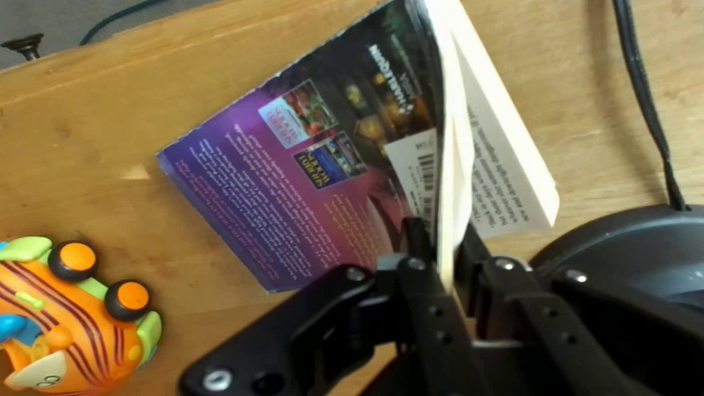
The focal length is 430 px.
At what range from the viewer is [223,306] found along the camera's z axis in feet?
1.027

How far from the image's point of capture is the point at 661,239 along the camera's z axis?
0.715ft

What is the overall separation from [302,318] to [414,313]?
0.026m

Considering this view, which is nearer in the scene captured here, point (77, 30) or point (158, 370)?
point (158, 370)

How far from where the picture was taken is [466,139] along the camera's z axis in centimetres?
14.8

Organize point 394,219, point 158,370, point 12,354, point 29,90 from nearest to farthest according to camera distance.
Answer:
point 394,219 < point 29,90 < point 12,354 < point 158,370

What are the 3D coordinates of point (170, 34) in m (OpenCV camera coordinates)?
(-0.096, -0.086, 0.229)

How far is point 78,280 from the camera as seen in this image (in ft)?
0.937

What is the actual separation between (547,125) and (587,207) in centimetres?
5.6

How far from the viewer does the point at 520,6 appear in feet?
0.655

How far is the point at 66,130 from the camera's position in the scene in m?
0.260

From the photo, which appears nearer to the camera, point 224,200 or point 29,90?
point 224,200

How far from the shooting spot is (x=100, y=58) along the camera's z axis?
24.1cm

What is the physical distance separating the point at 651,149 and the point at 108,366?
0.346m

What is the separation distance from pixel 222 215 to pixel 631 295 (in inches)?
7.54

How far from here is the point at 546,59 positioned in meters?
0.209

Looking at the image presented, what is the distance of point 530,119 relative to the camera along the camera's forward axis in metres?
0.223

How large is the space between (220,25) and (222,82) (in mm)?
29

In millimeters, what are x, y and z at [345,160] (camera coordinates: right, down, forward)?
(-3, -17, 194)

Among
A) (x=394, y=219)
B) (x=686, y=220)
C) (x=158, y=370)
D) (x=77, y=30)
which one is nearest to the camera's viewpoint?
(x=394, y=219)

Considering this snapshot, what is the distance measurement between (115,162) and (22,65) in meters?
0.077

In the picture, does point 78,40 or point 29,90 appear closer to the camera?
point 29,90

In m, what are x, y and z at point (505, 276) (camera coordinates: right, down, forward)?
(0.043, 0.022, 0.120)
